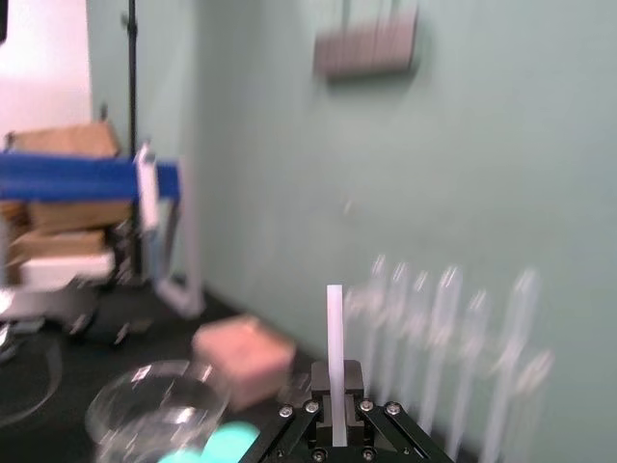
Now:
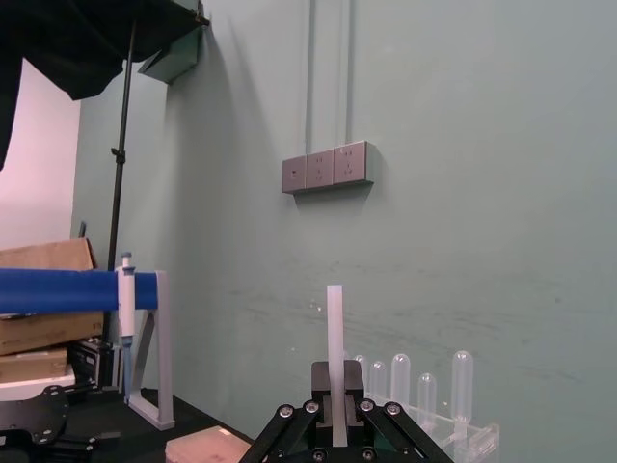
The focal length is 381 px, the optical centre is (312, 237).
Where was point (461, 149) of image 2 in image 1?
[537, 21]
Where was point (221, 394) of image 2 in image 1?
[247, 280]
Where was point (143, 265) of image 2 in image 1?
[166, 150]
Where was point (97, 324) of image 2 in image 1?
[128, 208]
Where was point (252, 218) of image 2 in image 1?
[278, 103]
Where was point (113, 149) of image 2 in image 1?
[123, 18]
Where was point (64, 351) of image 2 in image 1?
[101, 232]
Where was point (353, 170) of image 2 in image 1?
[397, 48]
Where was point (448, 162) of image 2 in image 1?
[517, 40]
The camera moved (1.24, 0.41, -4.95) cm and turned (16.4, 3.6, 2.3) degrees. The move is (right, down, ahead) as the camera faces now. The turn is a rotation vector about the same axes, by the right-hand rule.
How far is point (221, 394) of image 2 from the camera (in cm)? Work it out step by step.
Same point in image 1: (247, 280)
Lens distortion: small
Corrected for the turn = (247, 280) rotated by (-16.4, -3.6, -2.3) degrees = (220, 402)
Shift in y = 402 - 394 = 8 px, too small to triangulate
Depth ~ 116.4 cm
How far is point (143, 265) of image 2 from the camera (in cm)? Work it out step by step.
Same point in image 1: (166, 150)
Lens distortion: small
Corrected for the turn = (166, 150) rotated by (-16.4, -3.6, -2.3) degrees = (140, 266)
Shift in x = 140 - 143 = -3 px, too small to triangulate
Depth ~ 162.5 cm
